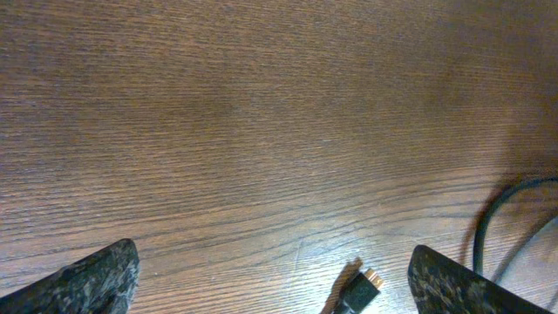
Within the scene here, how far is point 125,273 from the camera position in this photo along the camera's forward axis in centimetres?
8.7

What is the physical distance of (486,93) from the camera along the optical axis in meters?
0.207

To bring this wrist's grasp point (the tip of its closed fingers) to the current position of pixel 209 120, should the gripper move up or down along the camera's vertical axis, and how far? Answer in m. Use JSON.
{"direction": "up", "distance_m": 0.053}

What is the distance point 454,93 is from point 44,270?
258 mm

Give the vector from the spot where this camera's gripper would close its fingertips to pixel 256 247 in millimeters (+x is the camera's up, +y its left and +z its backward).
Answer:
(-16, 12, -62)

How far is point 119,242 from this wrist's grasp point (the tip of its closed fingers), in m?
0.049

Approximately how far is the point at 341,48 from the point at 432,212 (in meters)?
0.127

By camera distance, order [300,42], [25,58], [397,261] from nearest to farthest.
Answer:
[25,58] → [300,42] → [397,261]

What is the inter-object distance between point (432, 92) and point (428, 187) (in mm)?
65

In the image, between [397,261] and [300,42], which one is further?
[397,261]

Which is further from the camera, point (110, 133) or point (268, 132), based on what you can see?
point (268, 132)

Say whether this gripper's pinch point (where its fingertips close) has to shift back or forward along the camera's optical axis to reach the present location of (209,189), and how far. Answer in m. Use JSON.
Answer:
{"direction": "forward", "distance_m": 0.052}

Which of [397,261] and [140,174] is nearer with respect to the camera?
[140,174]

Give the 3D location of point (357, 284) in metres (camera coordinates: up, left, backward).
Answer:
(-0.079, -0.048, -0.176)

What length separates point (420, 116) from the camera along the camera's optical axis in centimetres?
18.9

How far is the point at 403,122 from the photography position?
18.4 cm

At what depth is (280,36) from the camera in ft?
0.511

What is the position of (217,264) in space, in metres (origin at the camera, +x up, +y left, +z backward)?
(-0.057, 0.033, -0.151)

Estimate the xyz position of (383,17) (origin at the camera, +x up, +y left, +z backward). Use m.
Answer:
(0.088, -0.065, -0.176)

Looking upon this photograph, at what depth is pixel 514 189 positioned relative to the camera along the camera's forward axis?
0.220 meters

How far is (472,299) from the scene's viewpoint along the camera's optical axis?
0.223ft

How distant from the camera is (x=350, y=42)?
16.9cm

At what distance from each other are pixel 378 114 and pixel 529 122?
144mm

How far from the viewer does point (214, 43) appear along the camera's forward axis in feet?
0.475

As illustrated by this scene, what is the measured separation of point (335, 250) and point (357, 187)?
0.041 meters

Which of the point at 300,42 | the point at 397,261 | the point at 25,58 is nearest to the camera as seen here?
the point at 25,58

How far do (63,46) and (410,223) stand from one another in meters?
0.217
